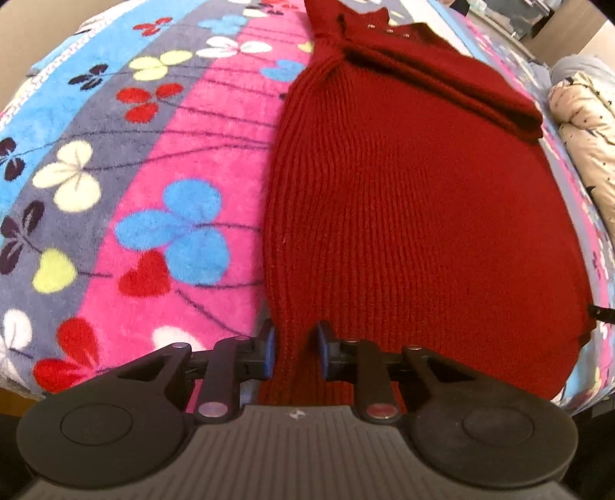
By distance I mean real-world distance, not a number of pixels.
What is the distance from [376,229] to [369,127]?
0.108 metres

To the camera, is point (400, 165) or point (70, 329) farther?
point (400, 165)

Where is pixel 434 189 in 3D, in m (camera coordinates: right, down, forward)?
(0.121, -0.061, 0.231)

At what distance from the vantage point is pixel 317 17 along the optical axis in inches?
11.48

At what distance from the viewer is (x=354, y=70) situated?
27.4 centimetres

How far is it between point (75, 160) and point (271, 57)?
227 mm

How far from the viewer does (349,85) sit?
0.834 ft

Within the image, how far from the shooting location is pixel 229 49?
251 mm

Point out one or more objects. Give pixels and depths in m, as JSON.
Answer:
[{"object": "flowered fleece blanket", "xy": [154, 185], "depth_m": 0.172}, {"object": "red knit sweater", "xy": [415, 215], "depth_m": 0.214}]

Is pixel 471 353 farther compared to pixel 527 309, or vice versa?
pixel 527 309

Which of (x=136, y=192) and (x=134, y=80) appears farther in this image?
(x=134, y=80)

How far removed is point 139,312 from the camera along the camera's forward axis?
0.480ft

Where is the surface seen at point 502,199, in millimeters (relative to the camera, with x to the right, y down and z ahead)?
(228, -64, 257)

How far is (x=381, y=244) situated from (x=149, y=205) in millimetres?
158

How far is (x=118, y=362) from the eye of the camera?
0.437 ft

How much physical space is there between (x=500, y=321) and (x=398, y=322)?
0.105 m

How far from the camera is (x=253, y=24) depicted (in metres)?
0.291

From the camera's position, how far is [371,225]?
0.640 feet
